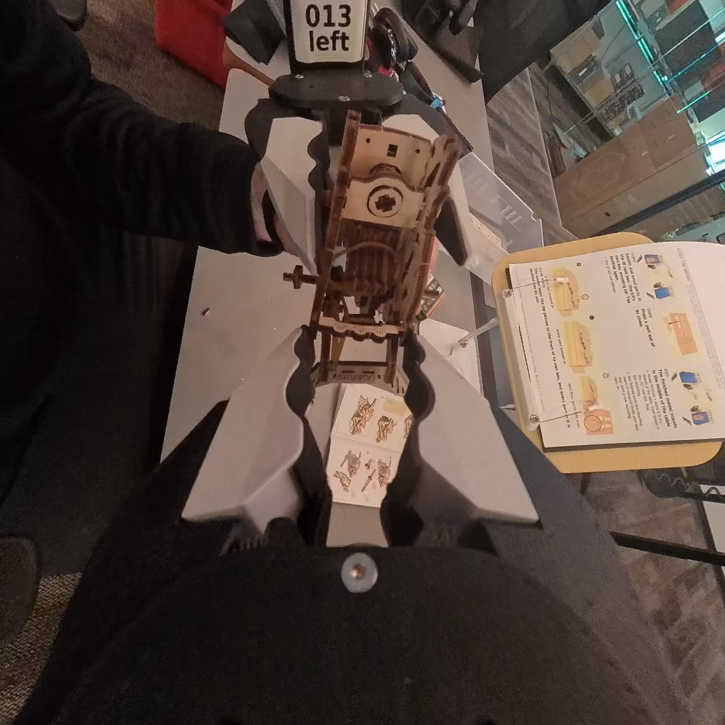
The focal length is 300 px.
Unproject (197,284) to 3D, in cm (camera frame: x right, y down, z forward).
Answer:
(-21.2, -9.9, 39.0)

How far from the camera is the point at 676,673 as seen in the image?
2180 mm

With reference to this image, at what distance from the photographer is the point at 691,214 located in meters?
2.83

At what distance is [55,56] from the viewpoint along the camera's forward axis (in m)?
0.22

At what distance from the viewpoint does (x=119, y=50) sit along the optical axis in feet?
3.53

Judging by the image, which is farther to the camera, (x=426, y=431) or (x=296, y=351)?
(x=296, y=351)

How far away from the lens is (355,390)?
459 millimetres

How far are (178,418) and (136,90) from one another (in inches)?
54.64

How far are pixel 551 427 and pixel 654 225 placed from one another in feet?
12.90

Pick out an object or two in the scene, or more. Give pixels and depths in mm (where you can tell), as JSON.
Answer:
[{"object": "tan board", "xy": [595, 459], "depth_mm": 417}, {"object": "clear plastic box", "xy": [498, 204]}, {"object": "grey table", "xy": [235, 314], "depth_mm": 410}, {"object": "open picture booklet", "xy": [364, 443], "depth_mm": 466}, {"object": "model", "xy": [377, 204], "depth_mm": 110}]

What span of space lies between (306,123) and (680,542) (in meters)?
4.32

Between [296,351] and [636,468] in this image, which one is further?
[636,468]

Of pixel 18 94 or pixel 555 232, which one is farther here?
pixel 555 232

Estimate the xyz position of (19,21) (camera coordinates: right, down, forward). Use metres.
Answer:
(-0.220, -0.218, 0.195)

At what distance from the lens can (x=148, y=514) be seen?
0.200 ft

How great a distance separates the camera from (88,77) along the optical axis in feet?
0.81

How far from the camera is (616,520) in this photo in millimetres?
2241

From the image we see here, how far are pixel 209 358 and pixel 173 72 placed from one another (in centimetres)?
146.2
